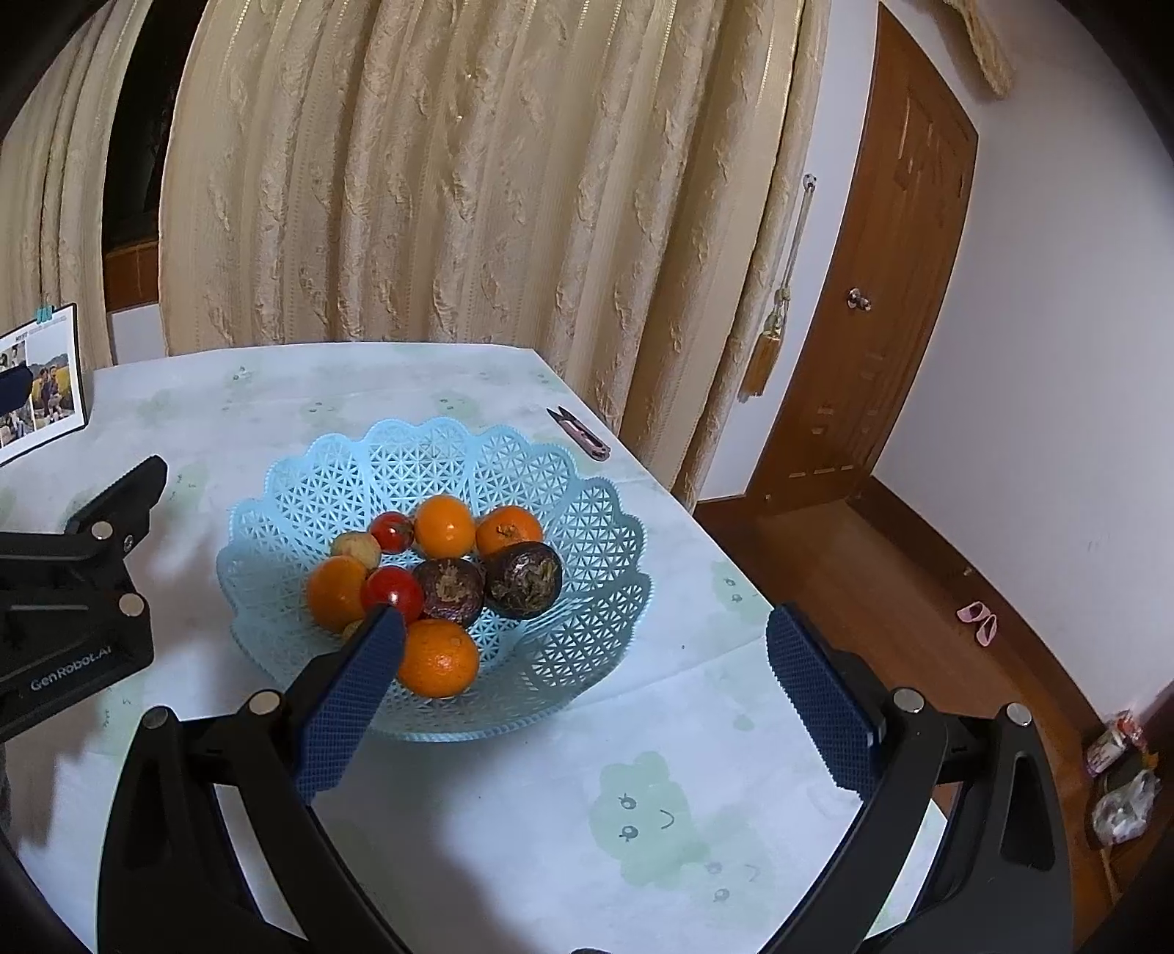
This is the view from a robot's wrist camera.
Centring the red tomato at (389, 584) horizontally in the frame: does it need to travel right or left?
right

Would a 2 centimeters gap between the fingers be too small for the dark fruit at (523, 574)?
yes

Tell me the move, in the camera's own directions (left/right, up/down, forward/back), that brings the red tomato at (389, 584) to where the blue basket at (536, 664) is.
right by 6.5 centimeters, then down by 4.1 centimeters, then forward by 1.6 centimeters

